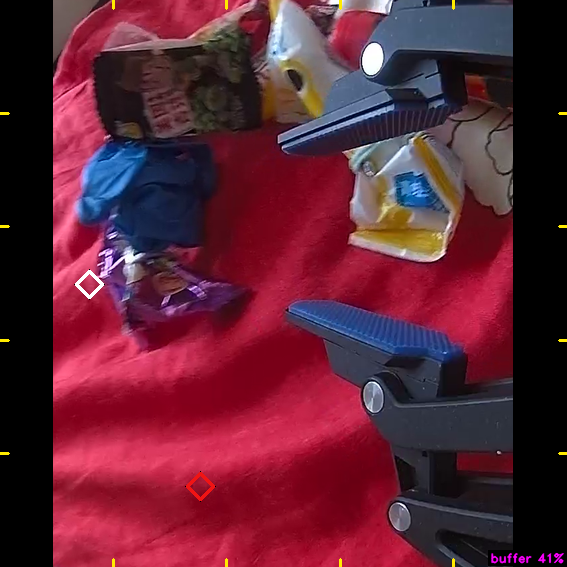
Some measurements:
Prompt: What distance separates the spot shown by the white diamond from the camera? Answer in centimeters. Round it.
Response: 20 centimeters

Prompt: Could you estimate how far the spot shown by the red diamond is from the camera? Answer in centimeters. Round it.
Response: 15 centimeters

